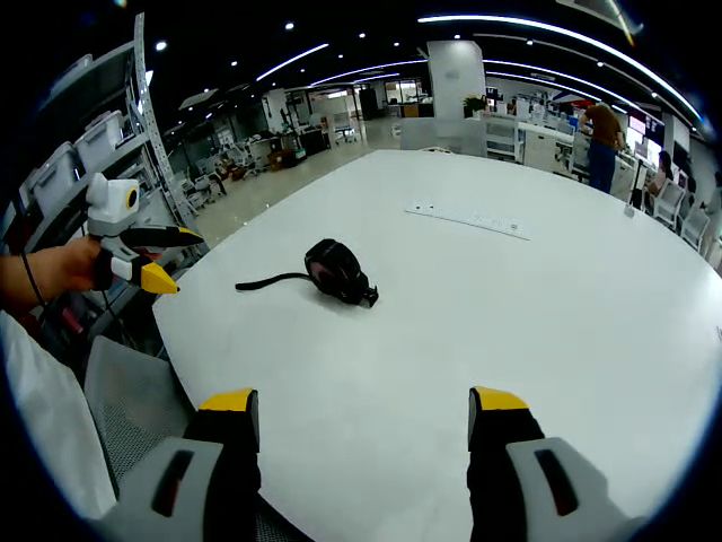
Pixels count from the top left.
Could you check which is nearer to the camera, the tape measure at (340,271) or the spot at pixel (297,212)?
tape measure at (340,271)
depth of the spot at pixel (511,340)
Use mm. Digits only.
262
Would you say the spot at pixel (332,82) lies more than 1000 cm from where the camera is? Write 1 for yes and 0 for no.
0
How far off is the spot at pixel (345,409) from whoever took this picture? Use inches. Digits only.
9.4
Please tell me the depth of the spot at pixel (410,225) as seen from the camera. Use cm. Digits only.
49.8
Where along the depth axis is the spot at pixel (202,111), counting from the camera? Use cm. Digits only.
378.5
